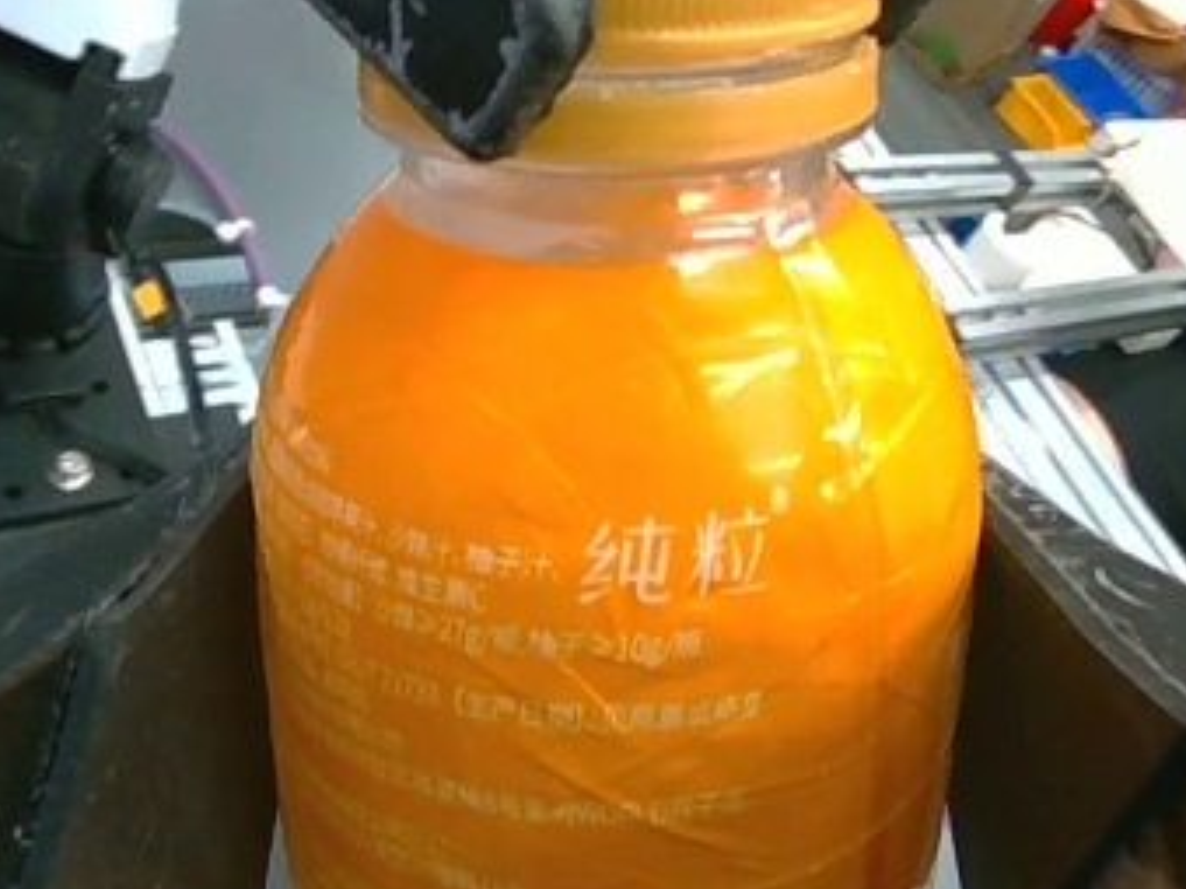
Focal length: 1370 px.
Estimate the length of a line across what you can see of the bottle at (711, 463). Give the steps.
Actual size ≈ 5.7 cm
Edge pixels: (257, 463), (977, 463)
Size in the image = 977 - 257 = 720 px
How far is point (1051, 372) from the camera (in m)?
0.82
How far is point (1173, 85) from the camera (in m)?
2.90
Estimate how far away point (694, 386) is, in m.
0.09
